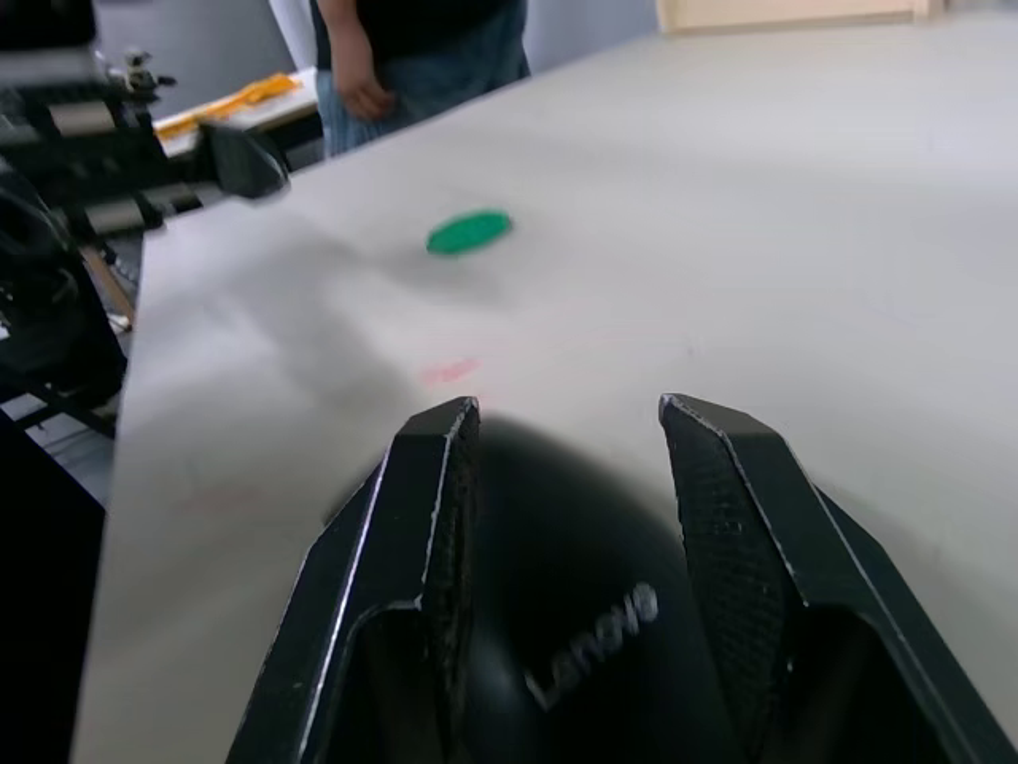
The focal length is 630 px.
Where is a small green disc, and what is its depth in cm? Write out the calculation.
Location: (468, 231)
Endpoints: (426, 245), (510, 220)
Apparent span = √((510 − 426)² + (245 − 220)²) = 88 px
Actual span ≈ 5.1 cm
Depth = focal length × actual span ÷ apparent span = 630 × 5.1 ÷ 88 = 36.5 cm
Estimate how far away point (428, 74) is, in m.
0.926
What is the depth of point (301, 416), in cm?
24.4
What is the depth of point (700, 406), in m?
0.089
